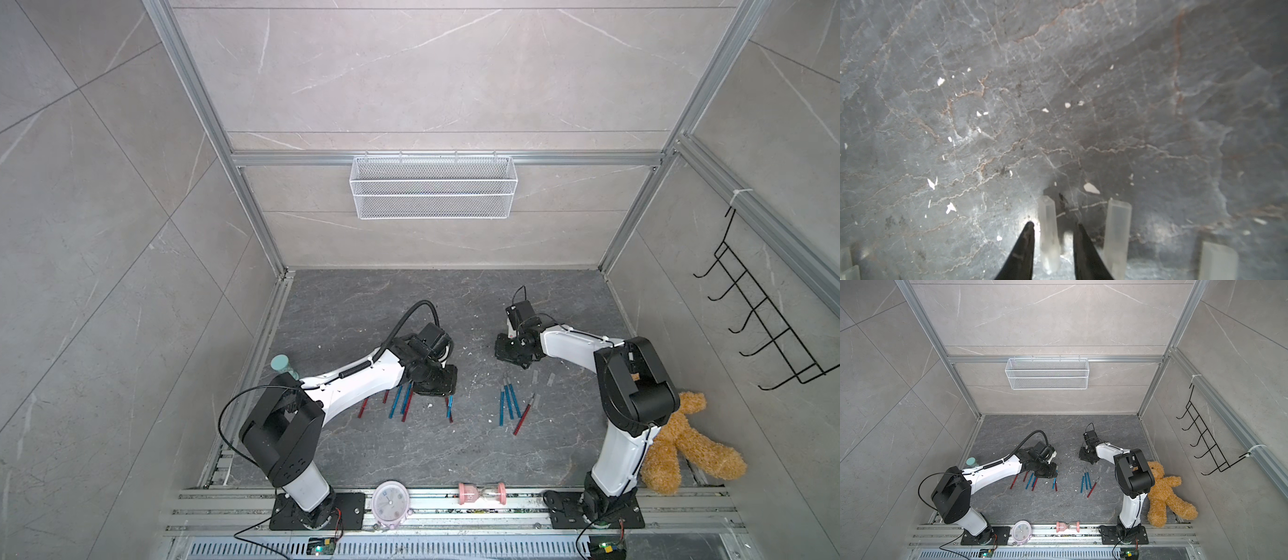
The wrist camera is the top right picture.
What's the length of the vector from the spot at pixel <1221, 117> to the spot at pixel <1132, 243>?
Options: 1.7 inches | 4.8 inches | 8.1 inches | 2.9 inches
2.9 inches
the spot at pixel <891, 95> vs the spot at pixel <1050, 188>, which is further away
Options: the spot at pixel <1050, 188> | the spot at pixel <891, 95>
the spot at pixel <891, 95>
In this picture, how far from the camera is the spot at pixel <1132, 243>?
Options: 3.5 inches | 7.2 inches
3.5 inches
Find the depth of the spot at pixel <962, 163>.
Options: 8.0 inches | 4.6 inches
4.6 inches
